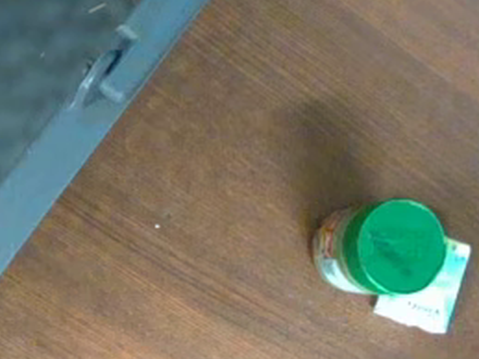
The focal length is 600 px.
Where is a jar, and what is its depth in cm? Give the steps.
Pixel: (378, 247)
Edges: (313, 247), (446, 247)
Size in pixels = 446 - 313 = 133 px
Real size ≈ 9.5 cm
Distance = focal length * real size / size in pixels = 600 * 9.5 / 133 = 42.9 cm
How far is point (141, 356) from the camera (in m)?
0.461
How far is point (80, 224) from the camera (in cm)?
45.9
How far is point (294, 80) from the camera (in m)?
0.493
